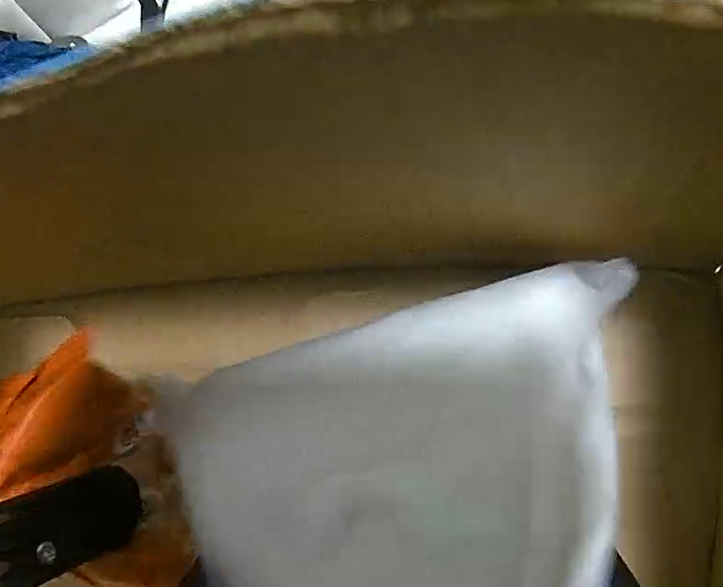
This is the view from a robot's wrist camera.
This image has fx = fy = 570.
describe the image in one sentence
A blurry view into a cardboard box, with a large white pouch-like package in front, crinkled orange wrapping at the left and a black part with a screw at the lower left.
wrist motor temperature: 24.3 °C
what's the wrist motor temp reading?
24.3 °C
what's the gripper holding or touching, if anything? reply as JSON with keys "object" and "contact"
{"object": "white pouch-like package", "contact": "likely, but the grip itself is not clearly visible"}
Judging from the image, how far is the white pouch at (412, 518) from the surface at (498, 251)? A rough figure will do. Write numbers in words.
Sixty millimetres
